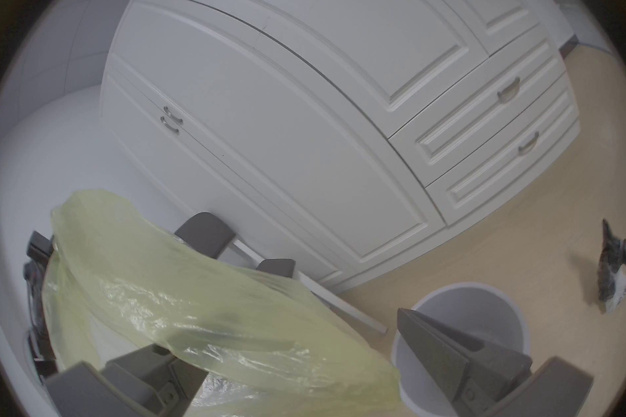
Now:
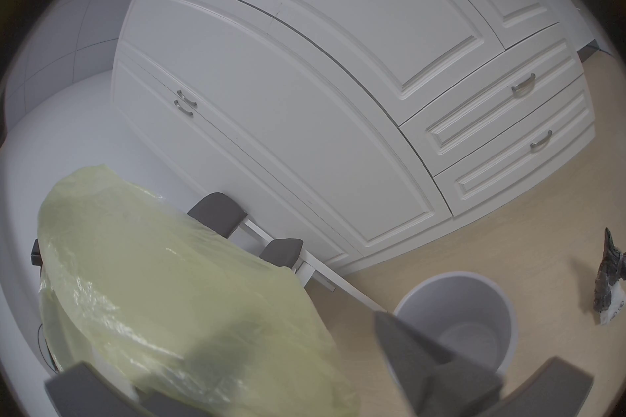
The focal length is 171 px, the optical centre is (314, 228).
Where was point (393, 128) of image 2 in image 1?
[382, 140]
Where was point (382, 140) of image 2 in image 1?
[371, 154]
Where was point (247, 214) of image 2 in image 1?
[236, 234]
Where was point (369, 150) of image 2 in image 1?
[359, 164]
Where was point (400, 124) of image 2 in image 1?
[389, 137]
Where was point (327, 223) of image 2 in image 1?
[319, 241]
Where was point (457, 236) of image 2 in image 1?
[452, 245]
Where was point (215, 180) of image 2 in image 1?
[202, 199]
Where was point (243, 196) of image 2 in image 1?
[231, 216]
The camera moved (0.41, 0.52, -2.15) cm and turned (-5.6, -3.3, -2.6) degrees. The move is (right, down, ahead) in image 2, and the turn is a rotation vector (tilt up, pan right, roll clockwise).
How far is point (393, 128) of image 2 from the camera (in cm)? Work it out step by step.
Same point in image 1: (382, 140)
Lens distortion: too large to triangulate
Estimated depth ≈ 38.6 cm
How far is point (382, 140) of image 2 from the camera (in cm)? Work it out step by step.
Same point in image 1: (371, 154)
Lens distortion: too large to triangulate
Estimated depth ≈ 41.6 cm
